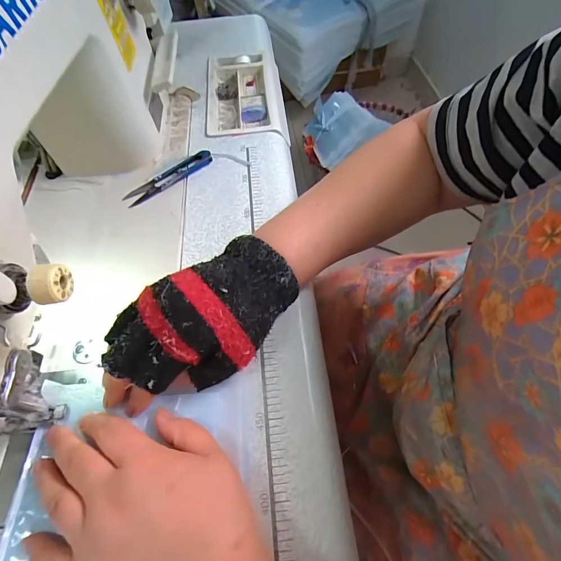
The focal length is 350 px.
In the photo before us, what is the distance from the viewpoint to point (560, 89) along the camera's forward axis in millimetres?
203

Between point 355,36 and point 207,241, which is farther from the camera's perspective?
point 355,36

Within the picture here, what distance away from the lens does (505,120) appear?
0.817 ft

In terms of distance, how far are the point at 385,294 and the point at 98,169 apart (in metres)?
0.38

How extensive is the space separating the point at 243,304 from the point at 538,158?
21.3 cm

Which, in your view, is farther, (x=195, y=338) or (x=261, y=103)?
(x=261, y=103)

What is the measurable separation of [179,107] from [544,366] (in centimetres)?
47.0

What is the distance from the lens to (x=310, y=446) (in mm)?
239

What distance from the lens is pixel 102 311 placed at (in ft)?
0.99

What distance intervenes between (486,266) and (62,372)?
1.080ft

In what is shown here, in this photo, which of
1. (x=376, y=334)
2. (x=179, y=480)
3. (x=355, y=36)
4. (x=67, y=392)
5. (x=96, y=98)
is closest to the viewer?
(x=179, y=480)

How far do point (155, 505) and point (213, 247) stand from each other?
21.3cm

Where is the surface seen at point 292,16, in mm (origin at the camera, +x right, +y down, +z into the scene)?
(44, -959, 1256)

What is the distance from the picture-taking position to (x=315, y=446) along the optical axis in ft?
0.79

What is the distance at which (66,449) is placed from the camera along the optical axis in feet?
0.72

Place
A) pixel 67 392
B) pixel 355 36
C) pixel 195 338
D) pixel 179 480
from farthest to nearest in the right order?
pixel 355 36, pixel 67 392, pixel 195 338, pixel 179 480

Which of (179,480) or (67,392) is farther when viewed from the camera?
(67,392)

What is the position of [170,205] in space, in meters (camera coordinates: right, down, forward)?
(-0.114, -0.077, 0.356)

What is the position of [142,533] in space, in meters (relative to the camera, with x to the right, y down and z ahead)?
(-0.070, 0.129, 0.176)

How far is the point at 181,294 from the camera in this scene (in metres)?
0.23

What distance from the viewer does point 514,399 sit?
207 mm

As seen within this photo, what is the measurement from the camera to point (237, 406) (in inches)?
9.98

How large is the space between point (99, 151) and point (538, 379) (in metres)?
0.42
